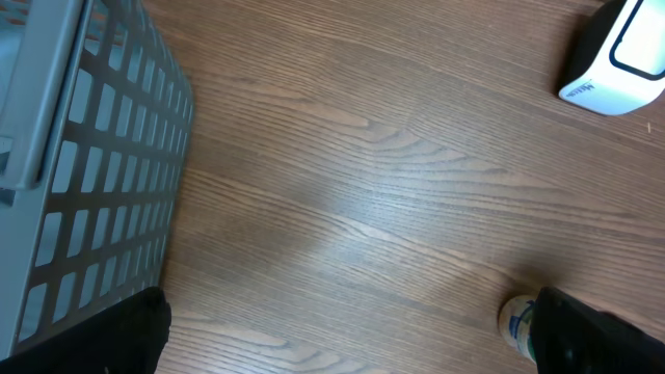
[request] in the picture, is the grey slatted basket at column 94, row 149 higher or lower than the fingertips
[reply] Higher.
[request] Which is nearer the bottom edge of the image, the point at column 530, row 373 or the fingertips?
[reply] The point at column 530, row 373.
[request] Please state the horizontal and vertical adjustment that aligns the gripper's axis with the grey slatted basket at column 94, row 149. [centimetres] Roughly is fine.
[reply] 13 cm left, 1 cm up.
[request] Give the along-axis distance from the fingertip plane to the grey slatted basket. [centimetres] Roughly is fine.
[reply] 10 cm.
